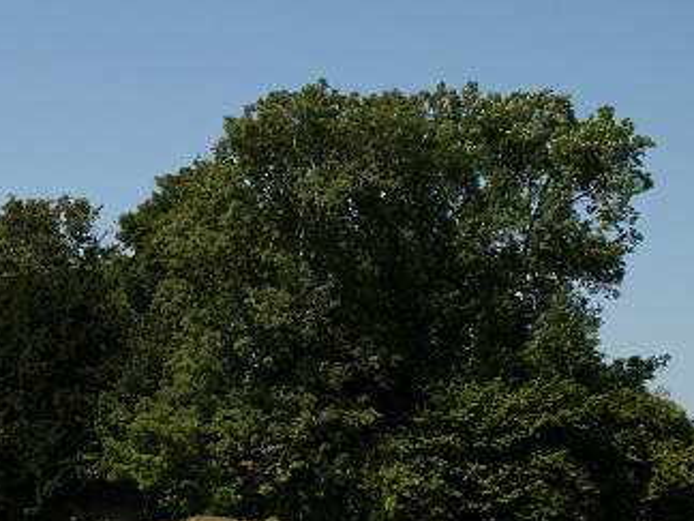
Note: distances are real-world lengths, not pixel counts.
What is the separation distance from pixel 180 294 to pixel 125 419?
209 inches

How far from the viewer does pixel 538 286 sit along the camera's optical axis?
3868cm

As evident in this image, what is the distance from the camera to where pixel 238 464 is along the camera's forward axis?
33.9 meters

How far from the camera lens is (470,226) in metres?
37.8

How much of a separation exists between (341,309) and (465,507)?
805cm

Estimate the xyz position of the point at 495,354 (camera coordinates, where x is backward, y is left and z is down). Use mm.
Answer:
(-36338, -5360, 3441)

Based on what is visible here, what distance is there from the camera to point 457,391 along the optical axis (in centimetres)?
3506

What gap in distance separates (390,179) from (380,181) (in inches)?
25.8

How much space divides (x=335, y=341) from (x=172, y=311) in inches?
308

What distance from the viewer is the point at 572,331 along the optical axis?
120ft

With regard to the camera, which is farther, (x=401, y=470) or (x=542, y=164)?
(x=542, y=164)

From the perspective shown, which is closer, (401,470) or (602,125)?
(401,470)

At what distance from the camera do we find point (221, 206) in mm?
35432

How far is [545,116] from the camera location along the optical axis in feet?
132

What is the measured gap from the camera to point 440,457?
34225mm

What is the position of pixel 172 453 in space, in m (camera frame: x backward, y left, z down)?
(-32.72, 5.89, 6.51)

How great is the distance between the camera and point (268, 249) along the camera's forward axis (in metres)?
34.6

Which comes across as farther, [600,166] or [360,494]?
[600,166]

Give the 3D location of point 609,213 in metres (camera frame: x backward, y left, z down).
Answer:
(-39.30, -10.02, -1.76)

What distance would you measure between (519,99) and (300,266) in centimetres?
1194

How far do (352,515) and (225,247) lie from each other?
10.1 metres
